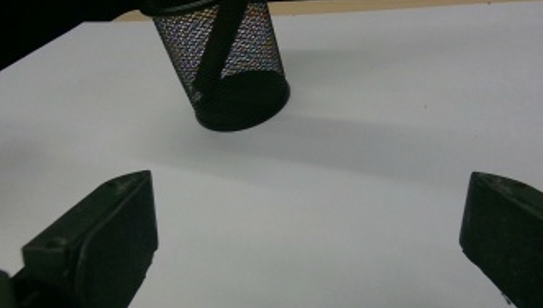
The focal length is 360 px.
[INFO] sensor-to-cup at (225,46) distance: 23.6 centimetres.
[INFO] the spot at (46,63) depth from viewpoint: 49.6 centimetres.
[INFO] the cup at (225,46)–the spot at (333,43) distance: 14.9 centimetres.
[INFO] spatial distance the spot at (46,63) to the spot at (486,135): 53.5 centimetres.
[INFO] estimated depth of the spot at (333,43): 34.8 centimetres.
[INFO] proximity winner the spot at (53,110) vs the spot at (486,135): The spot at (486,135).
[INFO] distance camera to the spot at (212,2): 21.3 centimetres.
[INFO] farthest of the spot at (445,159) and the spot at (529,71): The spot at (529,71).
